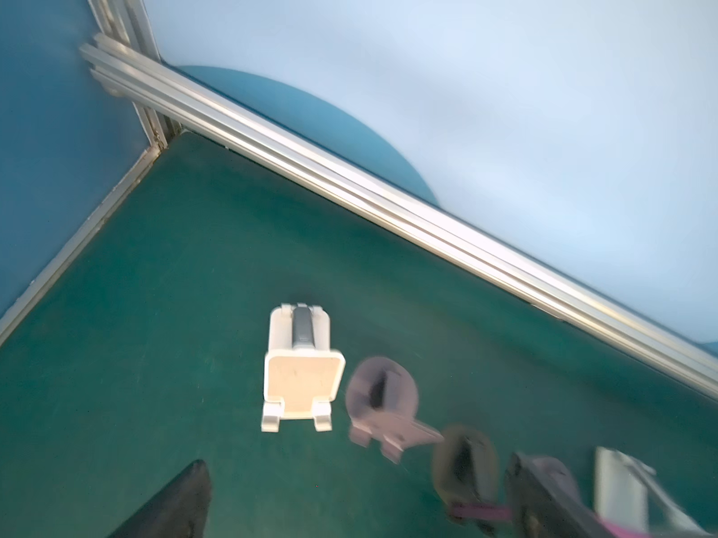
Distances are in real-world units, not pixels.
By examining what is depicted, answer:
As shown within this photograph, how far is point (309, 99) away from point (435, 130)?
0.130m

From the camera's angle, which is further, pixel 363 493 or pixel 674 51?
pixel 363 493

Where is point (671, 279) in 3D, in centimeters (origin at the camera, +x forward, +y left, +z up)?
(34.0, -34.6, -1.2)

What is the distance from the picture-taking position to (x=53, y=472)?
23.4 centimetres

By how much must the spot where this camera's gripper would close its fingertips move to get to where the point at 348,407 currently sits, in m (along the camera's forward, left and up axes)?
(0.229, 0.009, -0.083)

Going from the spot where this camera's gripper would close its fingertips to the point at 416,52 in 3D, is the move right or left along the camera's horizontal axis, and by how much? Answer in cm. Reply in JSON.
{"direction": "right", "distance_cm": 4.8}

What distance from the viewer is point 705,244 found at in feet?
0.976

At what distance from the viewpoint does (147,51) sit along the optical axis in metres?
0.333

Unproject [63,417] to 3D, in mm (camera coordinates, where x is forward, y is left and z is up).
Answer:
(251, 261, -122)

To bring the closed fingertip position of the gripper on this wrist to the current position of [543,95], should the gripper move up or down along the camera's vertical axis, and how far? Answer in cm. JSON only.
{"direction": "up", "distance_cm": 18.6}

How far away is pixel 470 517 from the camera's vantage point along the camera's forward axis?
0.835ft

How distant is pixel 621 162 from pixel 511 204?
3.57 inches

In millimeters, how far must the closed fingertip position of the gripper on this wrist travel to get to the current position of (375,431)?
220

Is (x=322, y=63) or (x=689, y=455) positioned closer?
(x=322, y=63)

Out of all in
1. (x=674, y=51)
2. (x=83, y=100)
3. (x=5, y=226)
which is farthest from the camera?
(x=83, y=100)

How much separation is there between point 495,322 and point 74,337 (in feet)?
1.572

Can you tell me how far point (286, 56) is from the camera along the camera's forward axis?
29.9cm

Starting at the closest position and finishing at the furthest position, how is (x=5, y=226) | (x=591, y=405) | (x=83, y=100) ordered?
1. (x=5, y=226)
2. (x=83, y=100)
3. (x=591, y=405)

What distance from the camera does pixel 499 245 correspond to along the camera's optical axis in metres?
0.342

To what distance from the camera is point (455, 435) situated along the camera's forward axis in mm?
334

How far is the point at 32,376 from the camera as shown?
0.846ft

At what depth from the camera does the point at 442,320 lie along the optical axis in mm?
394

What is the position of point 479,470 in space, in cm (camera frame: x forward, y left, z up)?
(30.7, -12.9, -20.3)

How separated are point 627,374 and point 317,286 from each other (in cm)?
47.3

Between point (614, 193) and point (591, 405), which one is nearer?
point (614, 193)

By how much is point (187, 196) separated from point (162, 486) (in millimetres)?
287

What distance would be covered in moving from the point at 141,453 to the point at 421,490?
0.902ft
